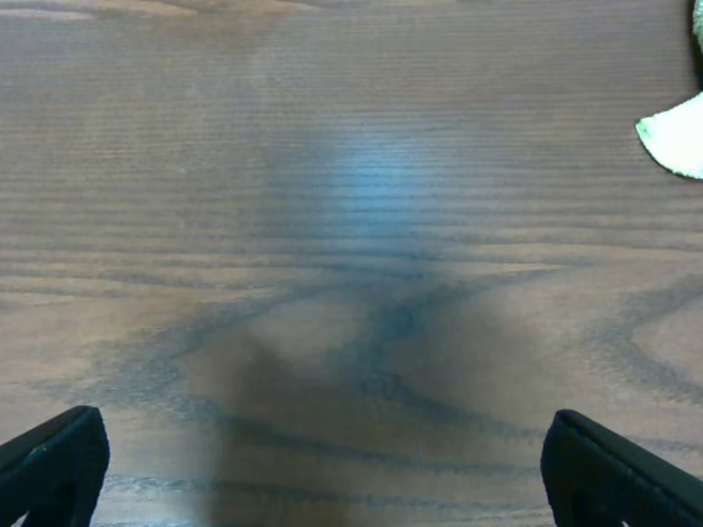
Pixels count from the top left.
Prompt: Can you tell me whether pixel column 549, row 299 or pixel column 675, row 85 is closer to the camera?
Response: Pixel column 549, row 299.

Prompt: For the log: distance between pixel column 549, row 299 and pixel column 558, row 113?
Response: 0.110 m.

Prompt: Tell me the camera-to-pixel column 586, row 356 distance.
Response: 0.208 m.

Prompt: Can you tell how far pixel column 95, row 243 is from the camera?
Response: 0.215 m.

